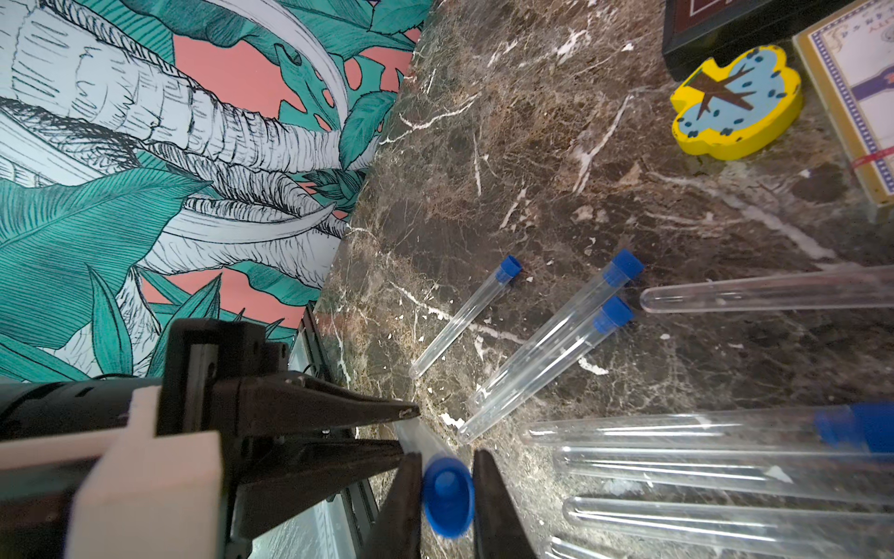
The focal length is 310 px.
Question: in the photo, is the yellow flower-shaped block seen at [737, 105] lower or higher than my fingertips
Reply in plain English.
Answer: The yellow flower-shaped block seen at [737, 105] is higher in the photo.

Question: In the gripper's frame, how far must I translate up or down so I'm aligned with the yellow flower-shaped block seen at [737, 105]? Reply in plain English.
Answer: It's 94 mm up.

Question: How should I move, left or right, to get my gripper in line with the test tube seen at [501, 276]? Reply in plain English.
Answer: Right, that's it.

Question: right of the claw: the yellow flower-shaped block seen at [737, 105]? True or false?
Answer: true

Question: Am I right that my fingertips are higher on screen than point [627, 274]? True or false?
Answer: False.

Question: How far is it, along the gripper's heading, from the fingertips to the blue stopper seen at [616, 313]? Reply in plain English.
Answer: 97 mm or so.

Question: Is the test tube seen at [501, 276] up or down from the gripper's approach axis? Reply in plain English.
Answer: The gripper should go down.

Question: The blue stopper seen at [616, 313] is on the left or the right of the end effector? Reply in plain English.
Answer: I'm going with right.

